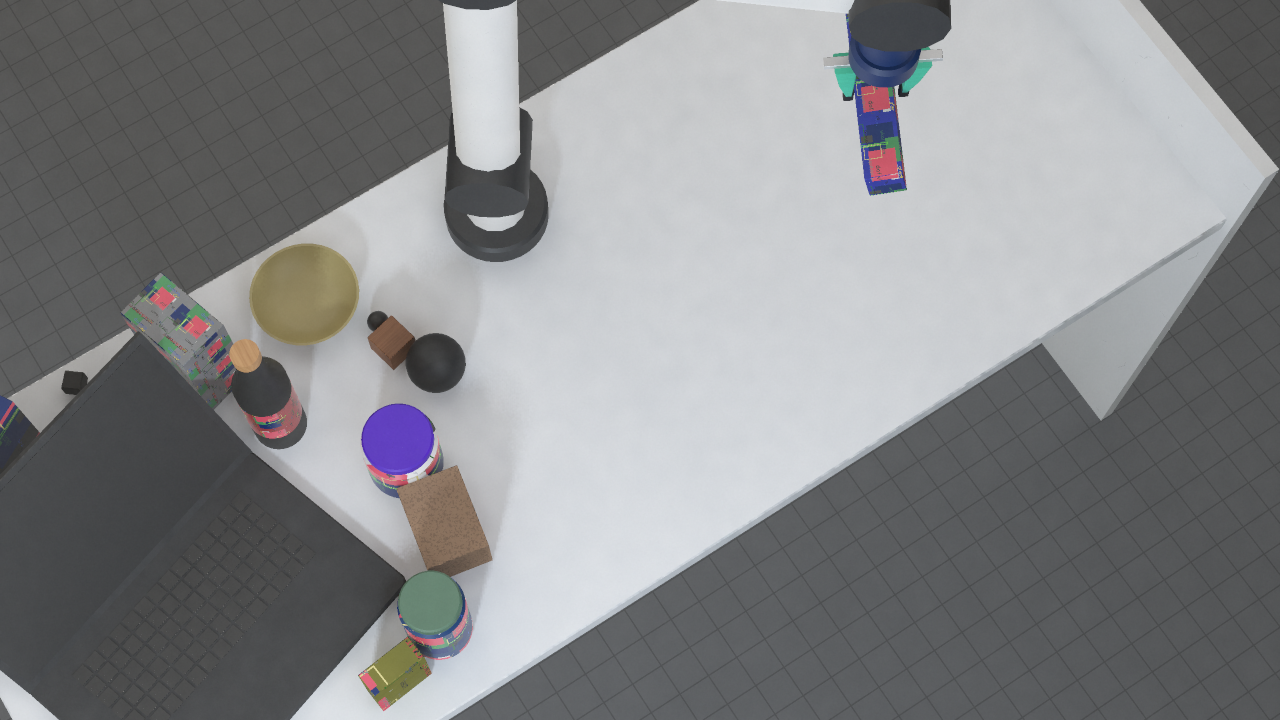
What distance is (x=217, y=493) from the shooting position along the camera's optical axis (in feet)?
7.526

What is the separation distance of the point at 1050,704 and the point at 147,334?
1.429 meters

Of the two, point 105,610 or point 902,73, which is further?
point 105,610

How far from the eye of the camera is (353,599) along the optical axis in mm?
2254

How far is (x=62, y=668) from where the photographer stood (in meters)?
2.228

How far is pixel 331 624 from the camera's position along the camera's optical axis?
88.38 inches

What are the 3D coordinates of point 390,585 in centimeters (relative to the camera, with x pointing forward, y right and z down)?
(226.0, -27.0, 24.4)

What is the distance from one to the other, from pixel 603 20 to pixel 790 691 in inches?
43.59

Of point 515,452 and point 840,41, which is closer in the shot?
point 515,452

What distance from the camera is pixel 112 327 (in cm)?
314.4

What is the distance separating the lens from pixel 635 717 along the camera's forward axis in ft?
9.671

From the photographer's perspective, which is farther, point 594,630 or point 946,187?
point 594,630

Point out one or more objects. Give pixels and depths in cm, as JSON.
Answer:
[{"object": "laptop", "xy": [170, 562], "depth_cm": 226.7}]

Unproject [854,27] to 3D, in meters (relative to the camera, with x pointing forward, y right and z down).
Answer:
(1.865, 0.191, -0.297)

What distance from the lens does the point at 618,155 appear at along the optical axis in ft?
8.030

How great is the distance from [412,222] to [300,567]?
1.399 feet

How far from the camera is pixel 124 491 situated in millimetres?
2214

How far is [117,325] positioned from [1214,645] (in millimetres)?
1680
